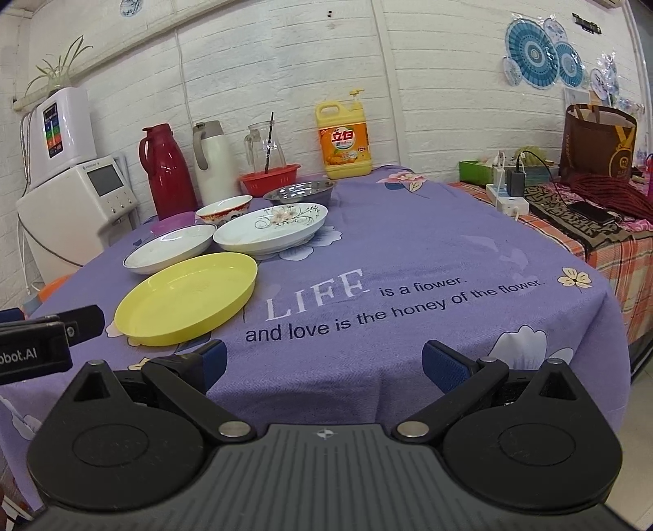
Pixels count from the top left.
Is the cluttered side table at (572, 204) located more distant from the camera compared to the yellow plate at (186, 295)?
Yes.

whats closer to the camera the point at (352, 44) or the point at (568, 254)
The point at (568, 254).

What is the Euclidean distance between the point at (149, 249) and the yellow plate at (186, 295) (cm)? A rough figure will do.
23 centimeters.

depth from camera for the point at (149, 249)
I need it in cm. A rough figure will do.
50 centimeters.

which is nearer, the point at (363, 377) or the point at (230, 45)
The point at (363, 377).

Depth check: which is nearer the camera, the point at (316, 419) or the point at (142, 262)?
The point at (316, 419).

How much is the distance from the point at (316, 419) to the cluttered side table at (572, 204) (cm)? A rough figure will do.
84 centimeters.

